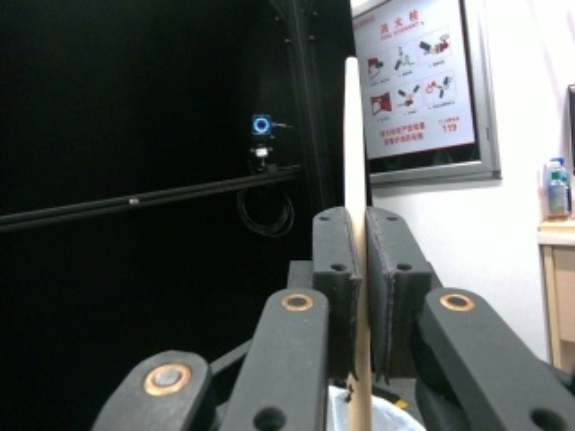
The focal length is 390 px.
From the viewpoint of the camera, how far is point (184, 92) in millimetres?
1321

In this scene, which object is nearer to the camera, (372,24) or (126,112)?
(126,112)

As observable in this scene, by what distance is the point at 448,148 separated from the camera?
54.88 inches

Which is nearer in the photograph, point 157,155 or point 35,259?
point 35,259

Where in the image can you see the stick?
[354, 135]

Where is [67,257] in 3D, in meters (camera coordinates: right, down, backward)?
(-0.601, 0.116, -1.127)

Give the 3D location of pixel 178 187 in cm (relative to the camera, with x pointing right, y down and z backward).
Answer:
(-34.7, -9.0, -130.1)

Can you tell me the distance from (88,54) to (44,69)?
0.408ft

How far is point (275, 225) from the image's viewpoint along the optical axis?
5.093ft

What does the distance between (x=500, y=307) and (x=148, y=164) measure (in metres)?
1.326

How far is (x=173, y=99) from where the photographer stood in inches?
51.16

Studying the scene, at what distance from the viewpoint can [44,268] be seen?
1.095 meters

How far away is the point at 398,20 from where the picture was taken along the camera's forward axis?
4.710 feet

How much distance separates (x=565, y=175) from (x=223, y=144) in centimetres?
116.2

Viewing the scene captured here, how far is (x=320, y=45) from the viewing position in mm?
1474

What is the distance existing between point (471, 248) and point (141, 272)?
1159 mm

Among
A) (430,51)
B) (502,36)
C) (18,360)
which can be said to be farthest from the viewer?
(430,51)

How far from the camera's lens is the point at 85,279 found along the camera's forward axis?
1.154m
